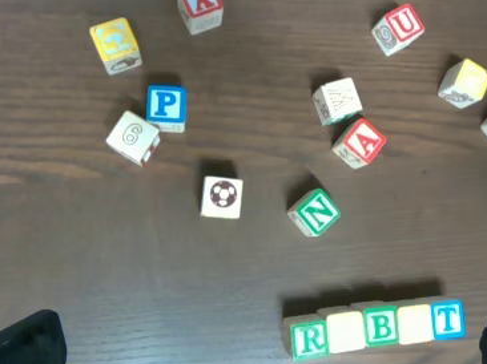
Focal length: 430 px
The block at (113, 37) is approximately 29 mm in width.
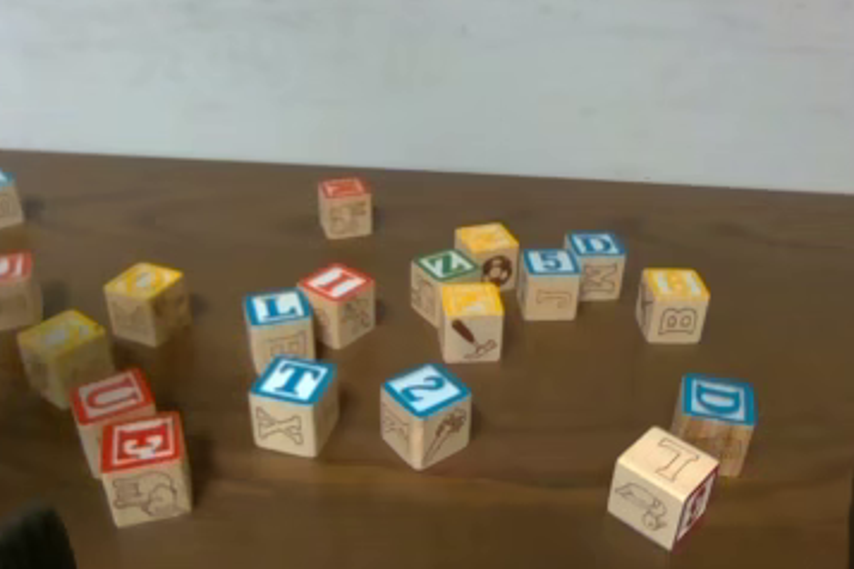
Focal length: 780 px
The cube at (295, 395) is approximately 38 mm in width.
